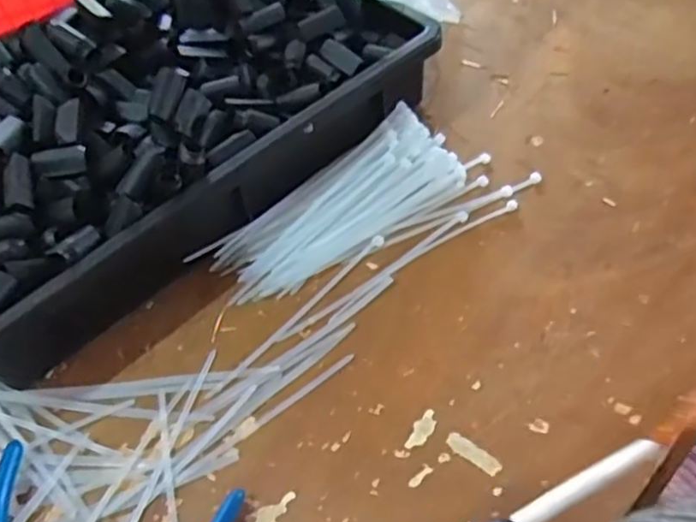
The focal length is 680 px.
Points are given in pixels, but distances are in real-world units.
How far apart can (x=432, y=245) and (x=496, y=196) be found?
0.057 meters

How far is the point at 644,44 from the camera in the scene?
0.543m

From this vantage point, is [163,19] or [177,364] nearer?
[177,364]

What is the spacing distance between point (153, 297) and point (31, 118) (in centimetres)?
12.5

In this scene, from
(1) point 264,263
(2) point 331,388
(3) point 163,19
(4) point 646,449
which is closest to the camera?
(4) point 646,449

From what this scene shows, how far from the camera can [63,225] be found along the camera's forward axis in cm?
40.1

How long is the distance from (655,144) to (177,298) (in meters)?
0.342

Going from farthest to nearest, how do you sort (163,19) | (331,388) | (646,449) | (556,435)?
(163,19)
(331,388)
(556,435)
(646,449)

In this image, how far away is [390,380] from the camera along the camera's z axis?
1.265 feet

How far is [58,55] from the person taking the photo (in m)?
0.453

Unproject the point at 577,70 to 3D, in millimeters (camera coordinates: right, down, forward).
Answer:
(179, -147, 527)

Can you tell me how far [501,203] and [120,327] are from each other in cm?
25.5

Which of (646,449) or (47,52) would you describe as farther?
(47,52)

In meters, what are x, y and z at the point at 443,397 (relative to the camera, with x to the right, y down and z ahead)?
(0.054, 0.077, 0.374)

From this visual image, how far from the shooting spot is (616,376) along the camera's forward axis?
1.205ft

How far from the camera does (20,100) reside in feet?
1.438

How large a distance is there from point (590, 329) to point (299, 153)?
20.9cm

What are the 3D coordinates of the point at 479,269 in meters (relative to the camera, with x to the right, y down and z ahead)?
(0.083, 0.006, 0.424)

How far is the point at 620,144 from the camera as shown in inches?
18.71

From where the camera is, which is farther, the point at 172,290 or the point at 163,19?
the point at 163,19

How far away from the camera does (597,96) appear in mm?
507

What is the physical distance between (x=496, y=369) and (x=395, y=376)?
0.058 metres

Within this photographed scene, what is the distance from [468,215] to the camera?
17.73 inches
